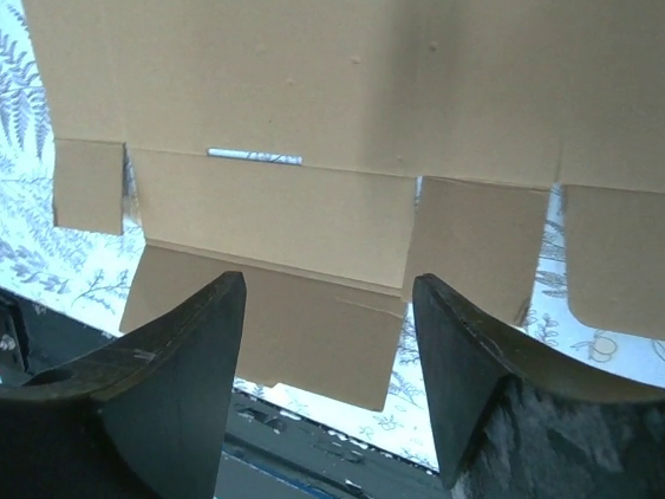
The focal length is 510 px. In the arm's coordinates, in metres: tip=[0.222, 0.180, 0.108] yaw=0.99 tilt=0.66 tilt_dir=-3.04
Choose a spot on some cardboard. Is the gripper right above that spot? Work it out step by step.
Cardboard: pixel (497, 62)
Spot straight below the gripper: (428, 186)
Offset right in the picture ≈ 0.025 m
Offset up in the picture ≈ 0.055 m
Picture right, in the arm's axes = (cos(yaw), sin(yaw)) = (cos(0.99), sin(0.99)) = (0.549, 0.836)
Picture up, in the arm's axes = (-sin(yaw), cos(yaw)) = (-0.836, 0.549)
Move = offset right × picture right + offset up × picture up = 0.025 × (0.549, 0.836) + 0.055 × (-0.836, 0.549) = (-0.032, 0.051) m
New position = tip + move = (0.222, 0.180) + (-0.032, 0.051) = (0.190, 0.231) m
Distance to move = √((-0.032)² + 0.051²) = 0.060 m
Lined up (within 0.02 m)? 0.060 ≥ 0.02, so no
